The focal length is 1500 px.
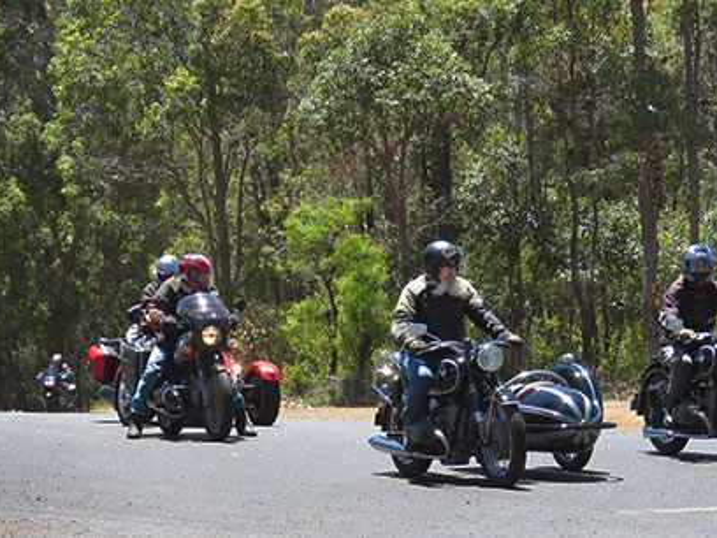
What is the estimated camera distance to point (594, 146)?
39630mm

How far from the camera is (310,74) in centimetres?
4313

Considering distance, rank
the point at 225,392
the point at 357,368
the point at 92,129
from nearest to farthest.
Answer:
1. the point at 225,392
2. the point at 357,368
3. the point at 92,129

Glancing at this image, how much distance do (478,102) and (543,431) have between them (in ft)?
84.6

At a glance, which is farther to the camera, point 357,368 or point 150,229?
point 150,229

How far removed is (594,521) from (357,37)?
95.3ft

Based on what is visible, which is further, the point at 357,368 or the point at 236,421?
the point at 357,368

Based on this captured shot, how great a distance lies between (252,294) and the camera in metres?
46.9

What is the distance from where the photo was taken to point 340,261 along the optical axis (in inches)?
1507

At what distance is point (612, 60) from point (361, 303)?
8599 mm

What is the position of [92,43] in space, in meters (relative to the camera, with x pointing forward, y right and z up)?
(43.33, -7.71, 6.54)

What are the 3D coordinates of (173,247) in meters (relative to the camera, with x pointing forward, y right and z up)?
(53.28, -6.59, 0.78)

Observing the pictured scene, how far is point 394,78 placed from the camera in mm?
36611

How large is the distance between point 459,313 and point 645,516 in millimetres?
2869

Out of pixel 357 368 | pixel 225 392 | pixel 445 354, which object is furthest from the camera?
pixel 357 368

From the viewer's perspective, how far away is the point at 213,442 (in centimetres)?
1588

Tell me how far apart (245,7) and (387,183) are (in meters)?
6.78

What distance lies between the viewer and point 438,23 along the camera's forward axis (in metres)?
39.0

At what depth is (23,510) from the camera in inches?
379

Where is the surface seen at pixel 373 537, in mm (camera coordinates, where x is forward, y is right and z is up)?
(8500, 84, -1514)

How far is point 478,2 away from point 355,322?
29.2 ft

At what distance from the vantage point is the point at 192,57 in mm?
42587

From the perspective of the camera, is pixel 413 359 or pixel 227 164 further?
pixel 227 164
